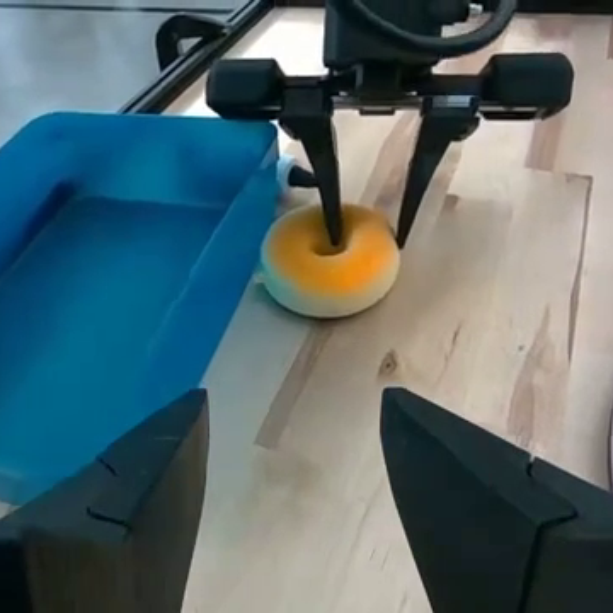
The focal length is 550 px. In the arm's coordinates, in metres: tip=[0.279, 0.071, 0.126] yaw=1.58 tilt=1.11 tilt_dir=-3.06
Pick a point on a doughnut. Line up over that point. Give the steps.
Doughnut: pixel (324, 280)
Spot straight below the gripper: below the picture
Offset right in the picture ≈ 0.014 m
Offset up in the picture ≈ 0.158 m
Picture right, in the arm's axes = (cos(yaw), sin(yaw)) = (cos(1.58), sin(1.58)) = (-0.009, 1.000)
Picture up, in the arm's axes = (-sin(yaw), cos(yaw)) = (-1.000, -0.009)
Move = offset right × picture right + offset up × picture up = 0.014 × (-0.009, 1.000) + 0.158 × (-1.000, -0.009) = (-0.158, 0.013) m
Target = tip + move = (0.279, 0.071) + (-0.158, 0.013) = (0.121, 0.084) m
Distance to move = √((-0.158)² + 0.013²) = 0.159 m
Lined up before the move (within 0.02 m)? 0.159 ≥ 0.02, so no
